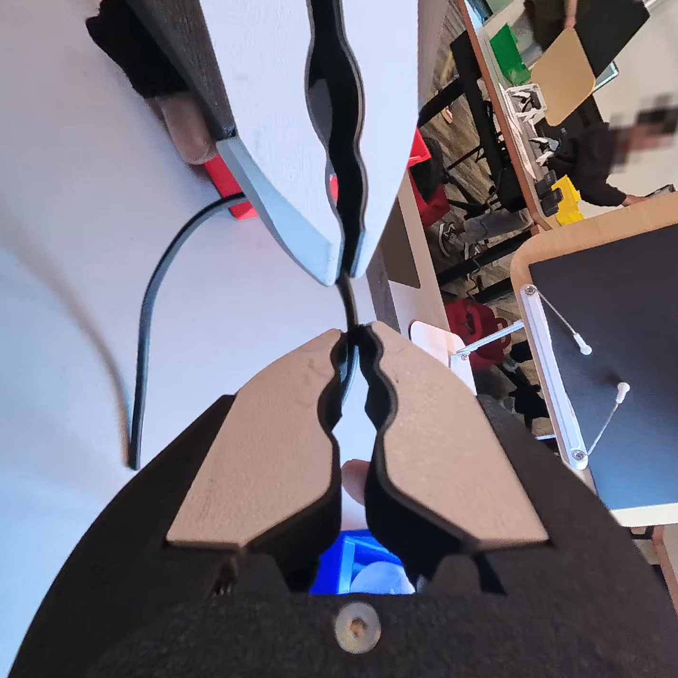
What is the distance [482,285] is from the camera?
114.18 inches

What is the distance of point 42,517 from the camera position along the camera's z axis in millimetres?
207

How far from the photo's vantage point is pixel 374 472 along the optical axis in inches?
2.94

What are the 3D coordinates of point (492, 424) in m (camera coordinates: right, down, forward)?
(0.035, 0.019, 0.084)

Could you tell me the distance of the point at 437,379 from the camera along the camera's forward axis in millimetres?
99

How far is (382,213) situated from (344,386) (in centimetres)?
6.4

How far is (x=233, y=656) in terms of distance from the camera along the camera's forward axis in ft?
0.150

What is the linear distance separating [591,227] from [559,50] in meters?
1.883

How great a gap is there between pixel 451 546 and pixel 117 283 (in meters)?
0.285

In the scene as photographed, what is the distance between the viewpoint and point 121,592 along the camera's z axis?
57 millimetres

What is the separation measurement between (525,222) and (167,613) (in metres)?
2.667

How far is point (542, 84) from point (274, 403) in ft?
7.718

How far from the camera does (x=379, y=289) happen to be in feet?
1.705

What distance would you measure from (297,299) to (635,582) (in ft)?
1.200

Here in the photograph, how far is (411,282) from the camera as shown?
59.0 centimetres

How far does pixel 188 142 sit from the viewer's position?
12.0 cm

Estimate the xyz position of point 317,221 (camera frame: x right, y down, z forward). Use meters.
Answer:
(-0.006, -0.035, 0.119)

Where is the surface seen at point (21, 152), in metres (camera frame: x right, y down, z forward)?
(-0.203, -0.118, 0.264)
